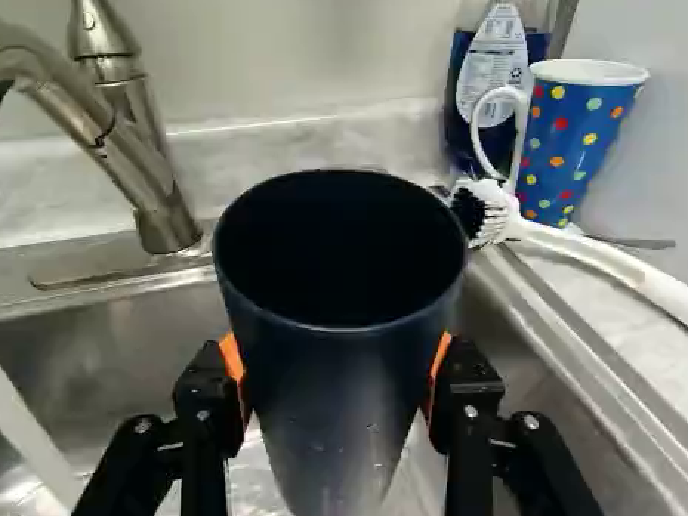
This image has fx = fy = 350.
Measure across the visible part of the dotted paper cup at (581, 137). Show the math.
True span ≈ 13.3 cm
Opposite edges: (573, 210), (590, 60)
Span in the image = sqrt((590 - 573)^2 + (210 - 60)^2) = 151 px
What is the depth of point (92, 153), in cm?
21.9
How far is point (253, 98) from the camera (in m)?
0.383
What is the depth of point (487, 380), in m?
0.121
